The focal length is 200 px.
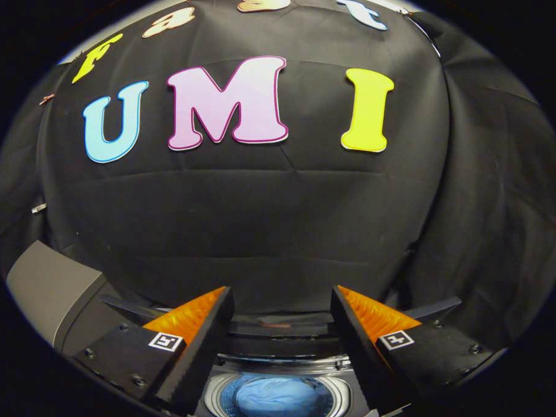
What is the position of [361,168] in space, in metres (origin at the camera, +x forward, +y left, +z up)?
(0.570, -0.255, 0.145)

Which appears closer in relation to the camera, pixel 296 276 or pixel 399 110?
pixel 399 110

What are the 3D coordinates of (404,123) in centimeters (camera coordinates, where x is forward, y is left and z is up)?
(50.7, -41.4, 32.8)

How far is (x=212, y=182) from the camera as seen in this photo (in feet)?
1.858

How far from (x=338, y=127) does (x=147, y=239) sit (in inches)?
30.47

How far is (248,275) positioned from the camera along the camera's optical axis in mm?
705

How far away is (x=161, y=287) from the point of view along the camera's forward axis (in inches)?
28.37

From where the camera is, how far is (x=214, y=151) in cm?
53.0

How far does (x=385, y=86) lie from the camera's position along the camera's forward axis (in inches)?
17.80

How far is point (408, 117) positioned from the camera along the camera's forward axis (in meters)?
0.496

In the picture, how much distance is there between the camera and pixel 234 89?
45.4 cm

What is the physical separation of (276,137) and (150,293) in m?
0.944

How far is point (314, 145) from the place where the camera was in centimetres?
53.6

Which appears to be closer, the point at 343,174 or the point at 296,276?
the point at 343,174

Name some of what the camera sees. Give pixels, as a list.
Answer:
- grey top-loading washing machine (53, 287)
- dark lid (280, 330)

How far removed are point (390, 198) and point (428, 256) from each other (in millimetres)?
330

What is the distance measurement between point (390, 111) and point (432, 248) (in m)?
0.596

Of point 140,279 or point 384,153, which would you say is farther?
point 140,279
